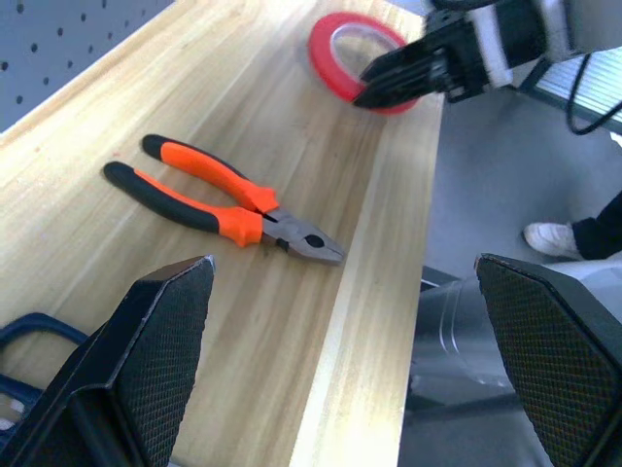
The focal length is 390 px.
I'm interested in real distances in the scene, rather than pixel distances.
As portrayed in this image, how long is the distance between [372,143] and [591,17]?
16.9 cm

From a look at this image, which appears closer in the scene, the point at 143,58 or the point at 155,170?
the point at 155,170

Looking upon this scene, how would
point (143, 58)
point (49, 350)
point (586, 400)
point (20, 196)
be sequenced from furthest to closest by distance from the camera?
point (143, 58), point (20, 196), point (49, 350), point (586, 400)

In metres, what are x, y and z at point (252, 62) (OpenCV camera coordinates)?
(-0.052, -0.165, 0.360)

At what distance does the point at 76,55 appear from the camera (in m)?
0.290

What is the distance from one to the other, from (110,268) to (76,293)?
0.022 metres

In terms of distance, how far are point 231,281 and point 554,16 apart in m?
0.277

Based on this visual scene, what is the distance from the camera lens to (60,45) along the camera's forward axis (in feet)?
0.900

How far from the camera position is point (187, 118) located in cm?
30.0

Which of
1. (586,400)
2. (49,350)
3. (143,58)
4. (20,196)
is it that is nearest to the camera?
(586,400)

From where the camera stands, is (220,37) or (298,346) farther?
(220,37)

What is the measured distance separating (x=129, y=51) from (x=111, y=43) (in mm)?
15

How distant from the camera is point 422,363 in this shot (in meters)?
0.396

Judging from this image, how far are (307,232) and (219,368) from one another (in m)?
0.096

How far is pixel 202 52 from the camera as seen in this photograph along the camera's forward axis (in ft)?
1.144

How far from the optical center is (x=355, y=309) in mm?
247

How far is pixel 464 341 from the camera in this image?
0.342m

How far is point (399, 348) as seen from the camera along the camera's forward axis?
240mm

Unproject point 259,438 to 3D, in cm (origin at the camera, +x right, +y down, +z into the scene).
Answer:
(-2.4, 10.2, 19.5)

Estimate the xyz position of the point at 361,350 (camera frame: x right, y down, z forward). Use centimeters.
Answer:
(3.2, 6.9, 23.3)

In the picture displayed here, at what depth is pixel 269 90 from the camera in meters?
0.344

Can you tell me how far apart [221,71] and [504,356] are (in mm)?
331

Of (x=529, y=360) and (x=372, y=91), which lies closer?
(x=529, y=360)
